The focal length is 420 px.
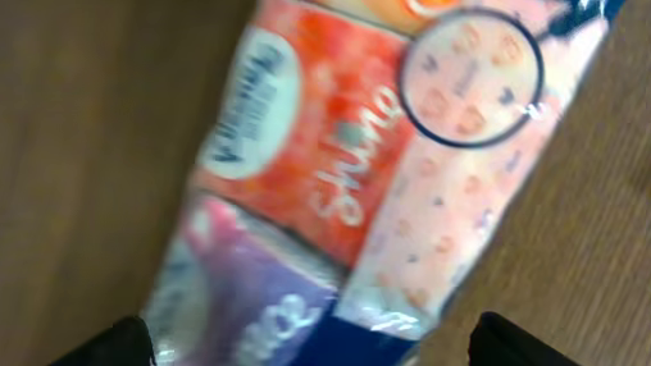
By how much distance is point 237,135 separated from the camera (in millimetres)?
97

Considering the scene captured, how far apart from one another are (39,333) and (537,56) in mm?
239

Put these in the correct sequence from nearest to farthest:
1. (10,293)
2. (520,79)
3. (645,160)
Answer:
(520,79) < (645,160) < (10,293)

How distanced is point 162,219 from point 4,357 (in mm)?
127

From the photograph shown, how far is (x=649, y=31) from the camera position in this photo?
118 millimetres

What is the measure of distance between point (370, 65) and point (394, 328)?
0.05m

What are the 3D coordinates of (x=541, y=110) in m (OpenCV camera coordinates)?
(0.041, -0.014, 0.079)

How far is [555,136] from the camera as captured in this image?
0.13m

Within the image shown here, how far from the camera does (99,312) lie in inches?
7.31

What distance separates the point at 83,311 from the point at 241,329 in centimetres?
13.6

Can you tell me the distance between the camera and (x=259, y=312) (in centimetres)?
9.2

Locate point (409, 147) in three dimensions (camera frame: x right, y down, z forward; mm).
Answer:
(17, -7, 84)

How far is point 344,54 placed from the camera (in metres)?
0.09

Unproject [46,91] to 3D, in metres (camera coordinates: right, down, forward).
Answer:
(-0.136, -0.044, 0.199)

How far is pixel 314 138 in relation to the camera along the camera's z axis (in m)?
0.09

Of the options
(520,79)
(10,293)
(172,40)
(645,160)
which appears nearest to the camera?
(520,79)

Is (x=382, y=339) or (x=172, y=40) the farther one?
(x=172, y=40)

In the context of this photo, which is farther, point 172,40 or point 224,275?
point 172,40

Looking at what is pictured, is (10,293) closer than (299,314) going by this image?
No

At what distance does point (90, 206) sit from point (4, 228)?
62mm

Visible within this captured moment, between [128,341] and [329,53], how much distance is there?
0.236 ft

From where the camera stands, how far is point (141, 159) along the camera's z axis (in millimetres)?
178

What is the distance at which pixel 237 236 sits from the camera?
0.10 metres
